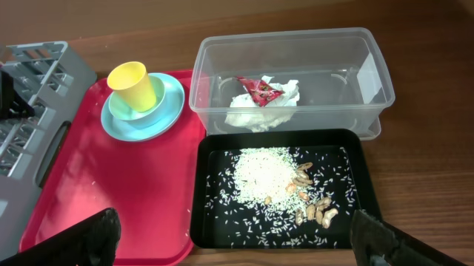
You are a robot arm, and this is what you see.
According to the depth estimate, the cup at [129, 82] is 0.465 meters from the camera.
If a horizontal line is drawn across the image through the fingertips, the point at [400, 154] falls above it.
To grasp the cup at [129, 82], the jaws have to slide left.
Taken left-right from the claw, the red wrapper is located 0.052 meters to the right.
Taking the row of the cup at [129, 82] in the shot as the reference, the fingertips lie below it.
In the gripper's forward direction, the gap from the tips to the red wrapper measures 0.366 meters.
